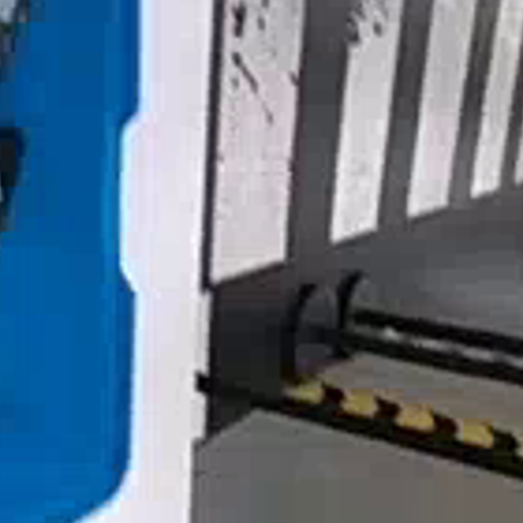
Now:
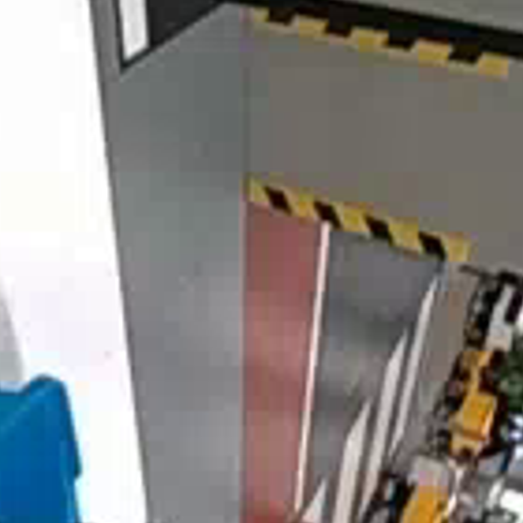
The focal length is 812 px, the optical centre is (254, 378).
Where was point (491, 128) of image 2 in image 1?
out of view
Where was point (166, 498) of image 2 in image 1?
out of view
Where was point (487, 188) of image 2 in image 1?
out of view
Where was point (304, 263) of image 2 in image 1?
out of view
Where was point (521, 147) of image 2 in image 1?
out of view
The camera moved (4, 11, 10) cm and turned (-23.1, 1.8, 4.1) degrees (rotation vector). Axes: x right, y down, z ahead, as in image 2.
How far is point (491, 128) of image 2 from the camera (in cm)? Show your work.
In image 1: out of view, so can't triangulate
Depth ~ 234.0 cm
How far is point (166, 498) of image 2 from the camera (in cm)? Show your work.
In image 1: out of view, so can't triangulate
Depth ~ 317.4 cm
